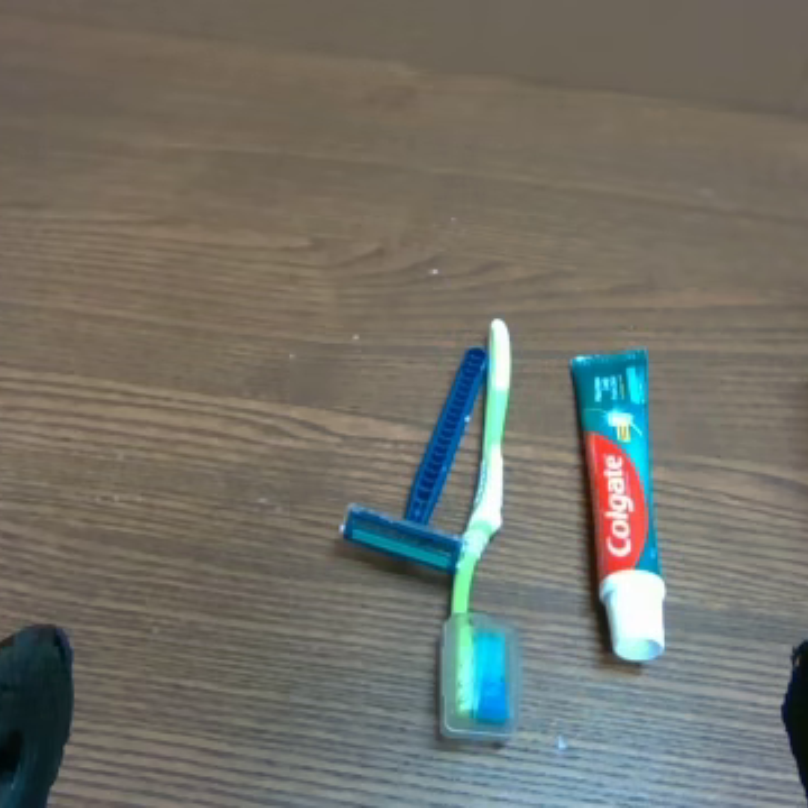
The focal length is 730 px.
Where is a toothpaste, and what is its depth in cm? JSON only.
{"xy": [609, 378], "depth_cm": 31.5}
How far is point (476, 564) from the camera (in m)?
0.261
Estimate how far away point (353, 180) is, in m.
0.436
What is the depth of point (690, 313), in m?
0.376
